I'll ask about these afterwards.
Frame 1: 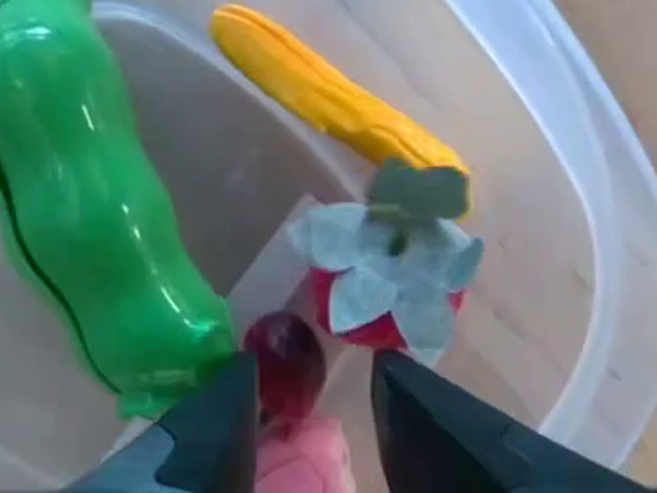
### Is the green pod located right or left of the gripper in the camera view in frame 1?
Left

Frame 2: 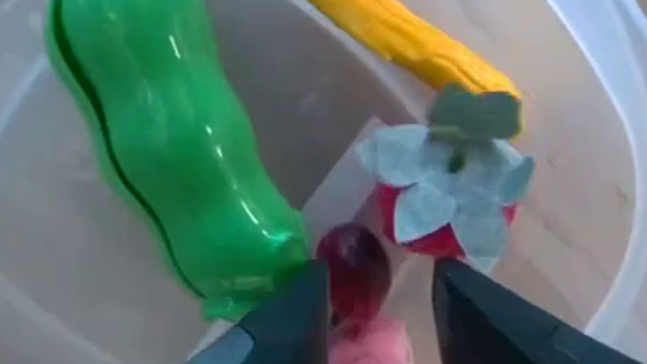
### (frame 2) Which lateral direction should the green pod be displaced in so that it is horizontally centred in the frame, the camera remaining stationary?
Right

